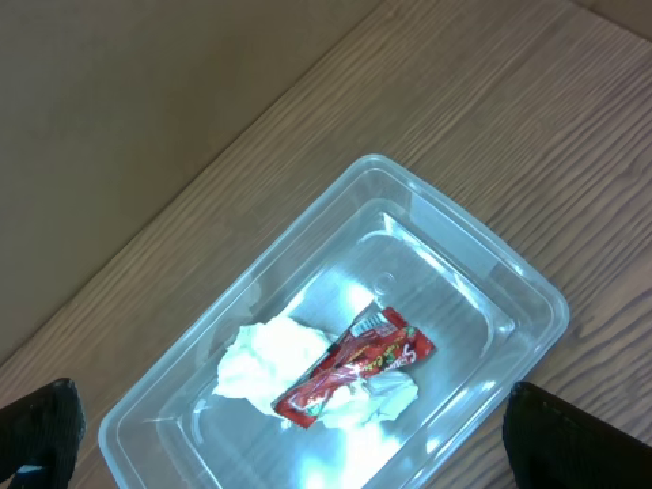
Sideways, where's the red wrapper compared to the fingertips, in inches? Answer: right: 2.8 inches
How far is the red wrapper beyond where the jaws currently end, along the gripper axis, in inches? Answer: 8.8 inches
